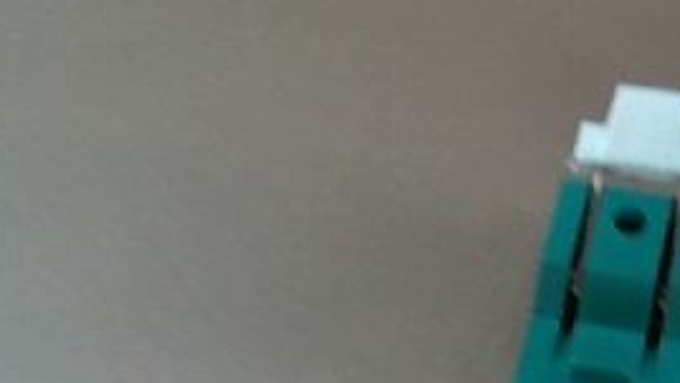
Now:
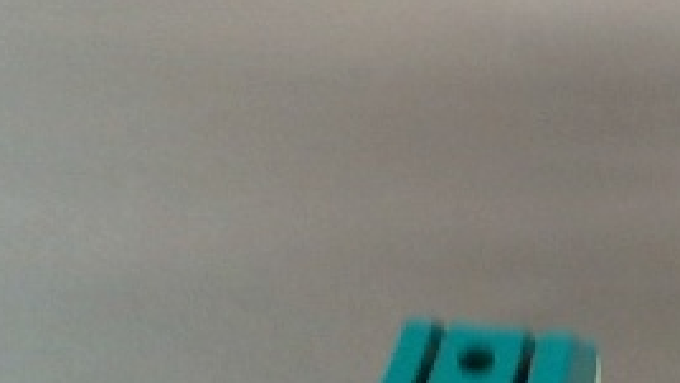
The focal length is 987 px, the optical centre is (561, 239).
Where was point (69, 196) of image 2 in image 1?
[189, 13]
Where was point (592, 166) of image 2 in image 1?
out of view
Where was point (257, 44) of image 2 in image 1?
out of view
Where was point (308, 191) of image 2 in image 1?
[422, 26]
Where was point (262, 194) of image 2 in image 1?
[378, 25]
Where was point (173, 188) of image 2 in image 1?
[290, 13]
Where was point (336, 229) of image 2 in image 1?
[453, 67]
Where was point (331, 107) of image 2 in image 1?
out of view
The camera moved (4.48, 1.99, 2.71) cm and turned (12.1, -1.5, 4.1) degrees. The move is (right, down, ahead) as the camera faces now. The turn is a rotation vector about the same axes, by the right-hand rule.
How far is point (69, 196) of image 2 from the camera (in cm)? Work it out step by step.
Match in image 1: (189, 13)
Lens distortion: small
Without the rotation = (189, 13) rotated by (-12.1, 1.5, -4.1) degrees = (219, 251)
Parallax in x = 219 - 69 = 150 px
Pixels from centre = 219 - 561 = -342 px
Depth = (focal length * move right - pixels from centre * move ahead) / parallax = (987 * 4.48 - (-342) * 2.71) / 150 = (4421.76 - (-926.82)) / 150 = 5348.58 / 150 = 35.7 cm
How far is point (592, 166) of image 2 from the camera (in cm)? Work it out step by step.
Match in image 1: out of view, so can't triangulate
Depth by eye ≈ 34.5 cm
